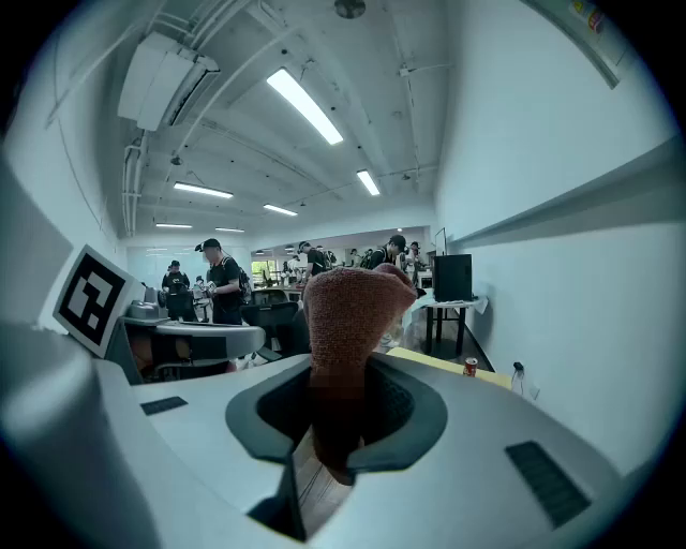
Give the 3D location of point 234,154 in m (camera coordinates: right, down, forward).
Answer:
(-2.165, -2.345, 2.497)

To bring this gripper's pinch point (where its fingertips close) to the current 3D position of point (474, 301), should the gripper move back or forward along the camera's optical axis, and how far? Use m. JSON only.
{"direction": "forward", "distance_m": 1.283}

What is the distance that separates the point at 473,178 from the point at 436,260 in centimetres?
105.4

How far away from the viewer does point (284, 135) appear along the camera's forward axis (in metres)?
2.236

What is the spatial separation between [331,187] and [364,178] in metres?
1.711

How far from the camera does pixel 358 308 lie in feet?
0.261

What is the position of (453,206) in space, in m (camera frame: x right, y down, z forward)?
(1.921, -1.103, 2.335)

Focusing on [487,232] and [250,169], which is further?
[250,169]

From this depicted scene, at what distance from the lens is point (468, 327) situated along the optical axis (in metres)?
2.105

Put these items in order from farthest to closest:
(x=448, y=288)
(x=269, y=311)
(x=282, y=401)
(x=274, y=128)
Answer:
1. (x=274, y=128)
2. (x=448, y=288)
3. (x=269, y=311)
4. (x=282, y=401)

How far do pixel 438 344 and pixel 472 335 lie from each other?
0.555 m

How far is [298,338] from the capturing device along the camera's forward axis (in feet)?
2.908

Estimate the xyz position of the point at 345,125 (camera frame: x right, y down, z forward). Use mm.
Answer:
(69, -2362, 2116)

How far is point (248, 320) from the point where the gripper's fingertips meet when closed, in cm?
148.4

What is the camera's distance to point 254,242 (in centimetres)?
605.3

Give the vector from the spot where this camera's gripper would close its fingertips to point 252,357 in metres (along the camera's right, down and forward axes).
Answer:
(-1.231, 1.154, 1.825)

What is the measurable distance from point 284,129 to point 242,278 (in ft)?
8.091

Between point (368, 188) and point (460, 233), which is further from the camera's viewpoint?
point (368, 188)

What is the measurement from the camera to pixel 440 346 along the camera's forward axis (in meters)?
1.939

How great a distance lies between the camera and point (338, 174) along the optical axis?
3.734 m

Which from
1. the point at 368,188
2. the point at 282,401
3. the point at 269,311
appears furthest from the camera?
the point at 368,188

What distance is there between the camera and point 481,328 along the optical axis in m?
1.602

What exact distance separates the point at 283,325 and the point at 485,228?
223.8 centimetres

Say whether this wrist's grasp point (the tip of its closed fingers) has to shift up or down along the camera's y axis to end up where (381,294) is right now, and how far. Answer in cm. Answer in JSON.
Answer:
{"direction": "up", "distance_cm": 4.1}

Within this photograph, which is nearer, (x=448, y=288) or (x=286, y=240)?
(x=448, y=288)

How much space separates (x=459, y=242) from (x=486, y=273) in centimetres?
120.7

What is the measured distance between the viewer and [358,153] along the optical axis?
9.570 ft
